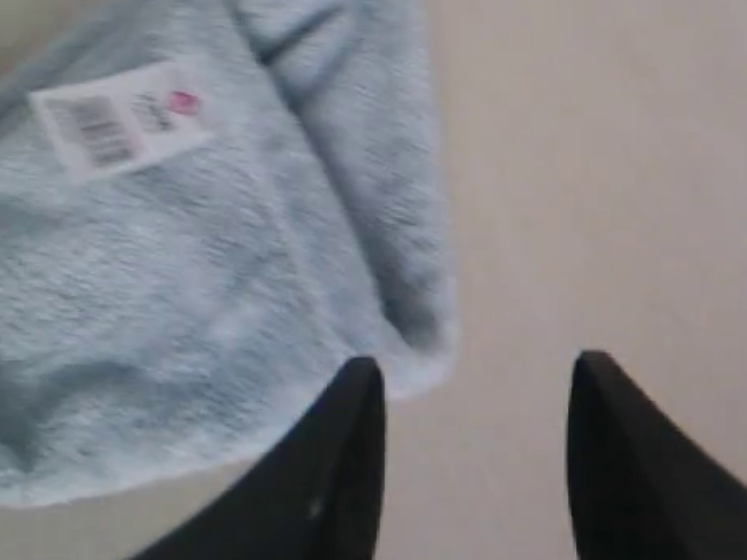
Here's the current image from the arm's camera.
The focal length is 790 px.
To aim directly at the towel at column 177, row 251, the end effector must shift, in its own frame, down.
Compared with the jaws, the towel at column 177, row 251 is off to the left.
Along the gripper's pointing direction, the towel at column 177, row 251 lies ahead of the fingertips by 0.110 m.
